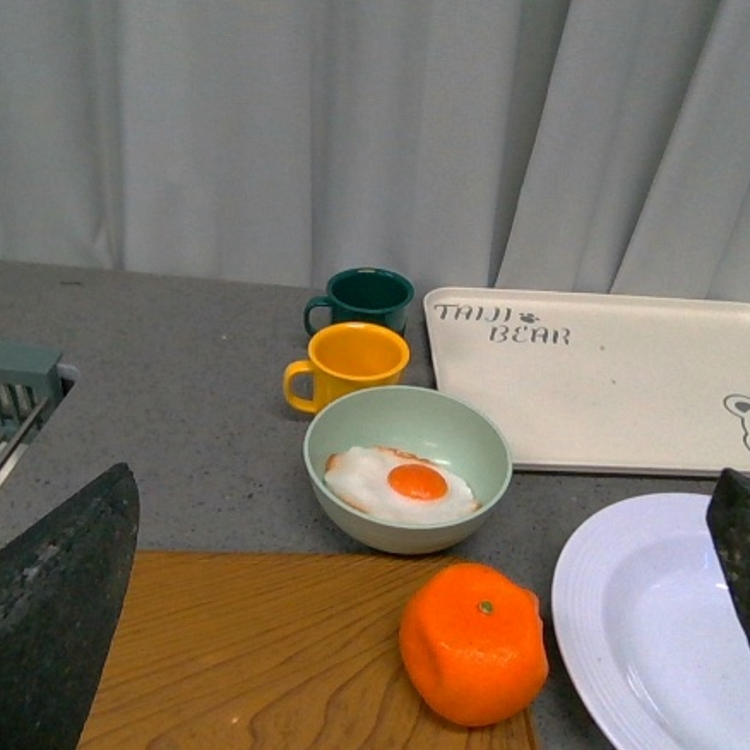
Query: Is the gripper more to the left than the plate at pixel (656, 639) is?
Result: yes
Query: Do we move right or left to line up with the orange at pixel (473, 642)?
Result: right
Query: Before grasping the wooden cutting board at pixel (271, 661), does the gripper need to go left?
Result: yes
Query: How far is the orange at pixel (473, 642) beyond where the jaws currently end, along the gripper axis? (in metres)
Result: 0.132m
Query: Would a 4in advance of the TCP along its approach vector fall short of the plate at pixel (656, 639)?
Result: yes
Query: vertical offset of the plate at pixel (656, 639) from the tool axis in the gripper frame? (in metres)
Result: down by 0.270m
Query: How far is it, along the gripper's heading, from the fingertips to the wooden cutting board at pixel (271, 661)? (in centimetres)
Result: 15.5cm
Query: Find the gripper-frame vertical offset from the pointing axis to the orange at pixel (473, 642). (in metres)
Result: down by 0.205m
